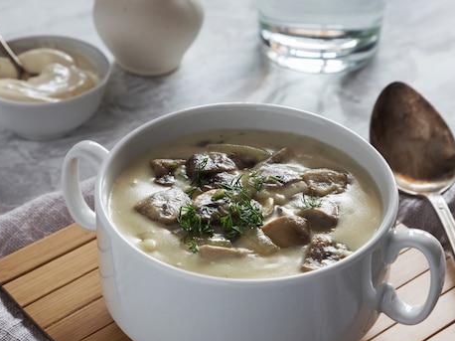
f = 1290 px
| the spoon bowl near x=415, y=142_width | 3.7 centimetres |
| the creamy mushroom soup camera distance | 54.5 centimetres |
| approx. length of the creamy mushroom soup | 11.4 centimetres |
